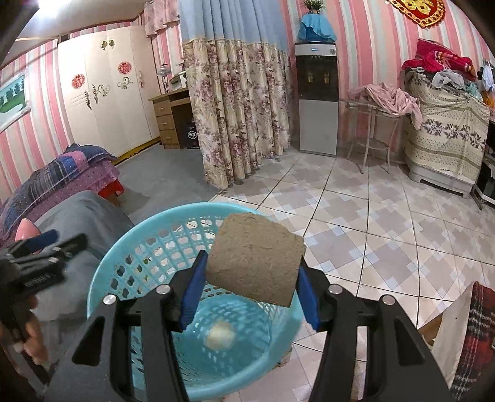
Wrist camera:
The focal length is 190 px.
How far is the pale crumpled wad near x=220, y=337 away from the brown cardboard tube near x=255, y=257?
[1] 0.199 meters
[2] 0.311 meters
[2] 0.311 meters
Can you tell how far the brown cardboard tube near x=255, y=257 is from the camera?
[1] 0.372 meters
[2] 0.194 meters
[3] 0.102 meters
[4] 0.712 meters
[3] 0.102 meters
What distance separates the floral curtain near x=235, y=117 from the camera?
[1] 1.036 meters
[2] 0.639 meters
[1] 1.036 meters
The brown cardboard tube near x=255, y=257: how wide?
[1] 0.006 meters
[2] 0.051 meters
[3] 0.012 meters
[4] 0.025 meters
[2] 0.051 meters
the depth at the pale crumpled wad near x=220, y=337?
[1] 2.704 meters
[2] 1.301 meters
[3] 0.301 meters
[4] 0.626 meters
[3] 0.301 meters
